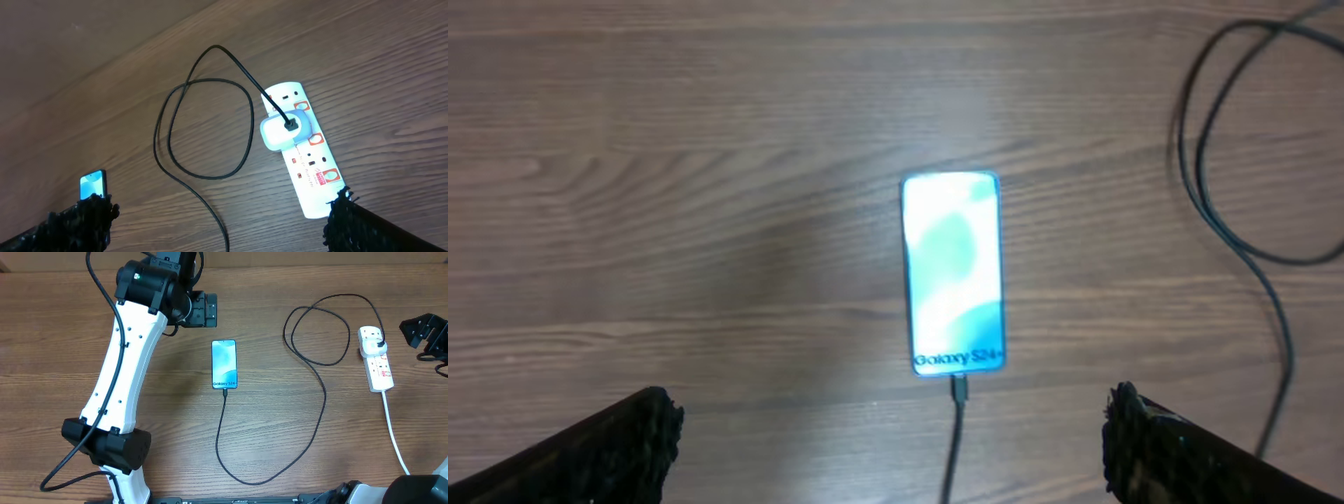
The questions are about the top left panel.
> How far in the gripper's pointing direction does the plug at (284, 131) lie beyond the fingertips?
21.3cm
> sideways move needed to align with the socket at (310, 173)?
12.3cm to the right
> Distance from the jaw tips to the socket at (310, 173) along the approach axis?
19.1cm
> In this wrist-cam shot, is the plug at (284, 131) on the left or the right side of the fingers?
Right
